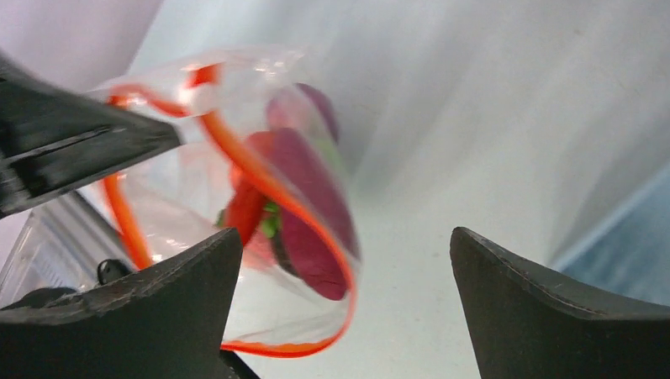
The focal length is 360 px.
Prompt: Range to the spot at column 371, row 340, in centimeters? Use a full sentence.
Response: From the viewpoint of this photo, the spot at column 371, row 340 is 34.8 centimeters away.

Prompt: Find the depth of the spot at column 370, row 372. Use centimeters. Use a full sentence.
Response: Measured from the camera, the spot at column 370, row 372 is 34.5 centimeters away.

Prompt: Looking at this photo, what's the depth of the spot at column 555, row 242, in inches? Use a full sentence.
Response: The spot at column 555, row 242 sits 11.6 inches from the camera.

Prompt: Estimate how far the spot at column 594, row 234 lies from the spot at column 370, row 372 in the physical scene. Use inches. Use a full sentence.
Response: The Euclidean distance from the spot at column 370, row 372 to the spot at column 594, row 234 measures 9.2 inches.

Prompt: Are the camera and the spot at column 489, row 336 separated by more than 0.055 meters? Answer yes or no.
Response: yes

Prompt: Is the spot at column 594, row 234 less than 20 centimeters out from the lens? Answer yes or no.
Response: no

